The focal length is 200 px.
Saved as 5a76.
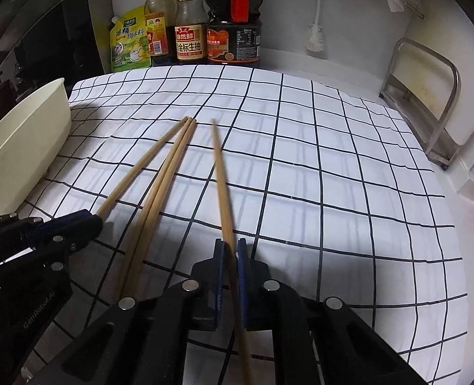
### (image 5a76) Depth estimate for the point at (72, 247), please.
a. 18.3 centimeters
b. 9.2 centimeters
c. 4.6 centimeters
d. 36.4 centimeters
b

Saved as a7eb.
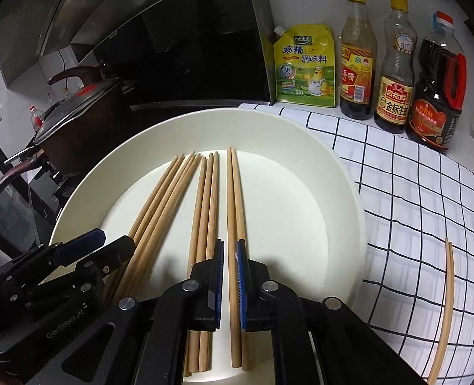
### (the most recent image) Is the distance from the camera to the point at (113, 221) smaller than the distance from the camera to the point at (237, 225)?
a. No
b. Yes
a

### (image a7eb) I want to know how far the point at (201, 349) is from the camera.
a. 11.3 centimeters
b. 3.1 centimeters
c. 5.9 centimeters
a

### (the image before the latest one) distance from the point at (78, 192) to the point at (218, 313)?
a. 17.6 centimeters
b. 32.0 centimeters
a

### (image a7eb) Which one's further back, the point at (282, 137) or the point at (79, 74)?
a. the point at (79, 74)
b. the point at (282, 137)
a

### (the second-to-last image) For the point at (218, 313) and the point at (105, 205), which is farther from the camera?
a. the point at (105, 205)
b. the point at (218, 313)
a

